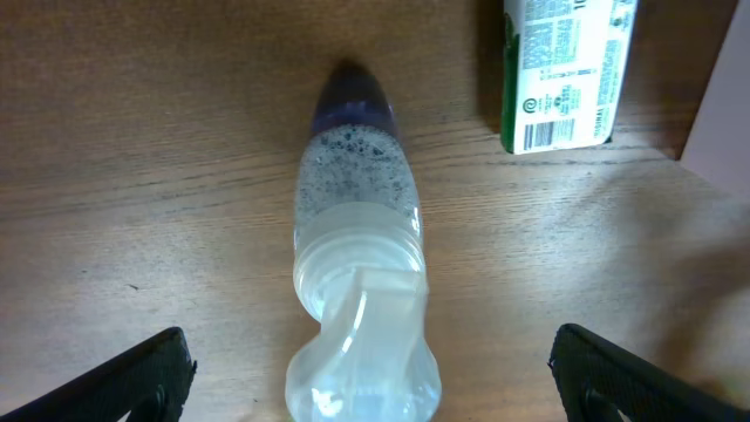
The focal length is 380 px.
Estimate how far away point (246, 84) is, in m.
0.207
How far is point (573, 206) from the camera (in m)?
0.256
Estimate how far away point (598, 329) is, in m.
0.321
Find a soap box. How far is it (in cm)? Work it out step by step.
Location: (566, 34)
Opposite edges: (505, 75), (622, 77)
Apparent size = √((622 − 505)² + (77 − 75)²) = 117 px
Actual size ≈ 5.8 cm
Depth = focal length × actual size / apparent size = 380 × 5.8 / 117 = 18.8 cm
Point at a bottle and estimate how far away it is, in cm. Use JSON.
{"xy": [363, 376], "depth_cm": 9.2}
